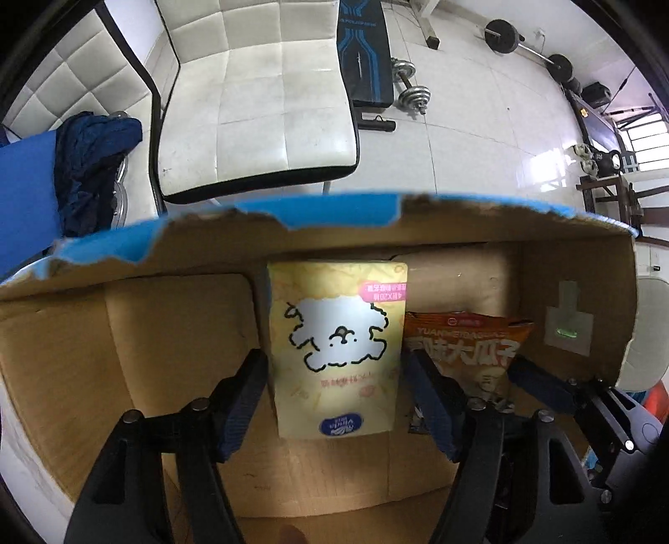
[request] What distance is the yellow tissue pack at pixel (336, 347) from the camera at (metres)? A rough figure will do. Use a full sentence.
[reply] The yellow tissue pack at pixel (336, 347) has a depth from the camera of 0.10 metres.
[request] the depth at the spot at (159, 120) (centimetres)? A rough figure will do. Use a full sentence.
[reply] Relative to the camera, the spot at (159, 120) sits at a depth of 39 centimetres.
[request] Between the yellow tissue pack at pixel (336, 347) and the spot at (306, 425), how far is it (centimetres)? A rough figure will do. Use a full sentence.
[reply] The straight-line distance between the spot at (306, 425) and the yellow tissue pack at pixel (336, 347) is 4 centimetres.
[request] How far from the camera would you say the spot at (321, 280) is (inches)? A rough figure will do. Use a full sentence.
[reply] The distance between the lens and the spot at (321, 280) is 4 inches.
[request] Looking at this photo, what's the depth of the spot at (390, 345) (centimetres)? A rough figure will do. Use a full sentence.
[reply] The spot at (390, 345) sits 11 centimetres from the camera.
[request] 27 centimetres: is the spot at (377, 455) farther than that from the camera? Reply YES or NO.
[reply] NO
